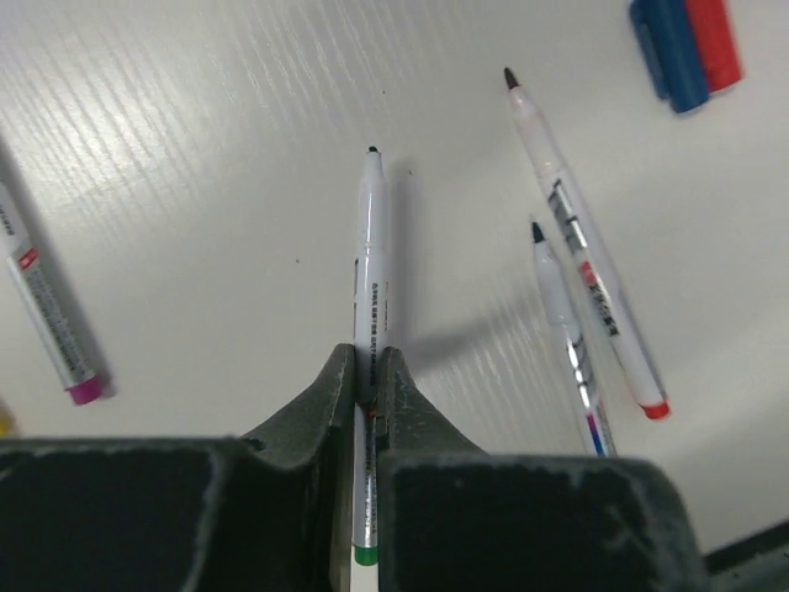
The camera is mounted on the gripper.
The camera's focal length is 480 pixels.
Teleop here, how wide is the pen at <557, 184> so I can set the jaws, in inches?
0.4 in
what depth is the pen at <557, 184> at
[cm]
15.8 cm
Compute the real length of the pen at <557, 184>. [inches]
5.3 in
